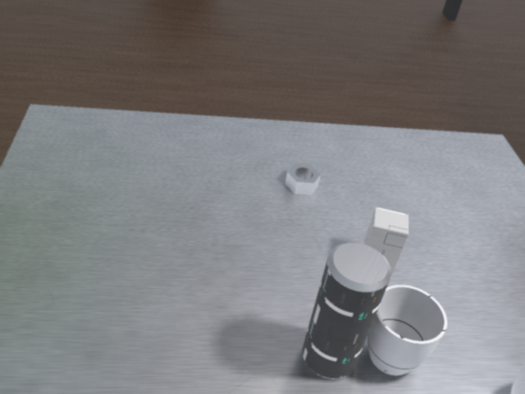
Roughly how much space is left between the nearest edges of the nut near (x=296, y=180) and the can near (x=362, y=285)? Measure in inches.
8.5
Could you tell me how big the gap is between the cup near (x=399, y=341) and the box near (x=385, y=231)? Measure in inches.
2.8
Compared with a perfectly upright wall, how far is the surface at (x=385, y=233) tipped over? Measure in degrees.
1
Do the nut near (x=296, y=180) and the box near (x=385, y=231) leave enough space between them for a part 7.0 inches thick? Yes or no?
No.
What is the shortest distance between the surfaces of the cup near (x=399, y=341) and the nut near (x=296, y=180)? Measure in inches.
8.5
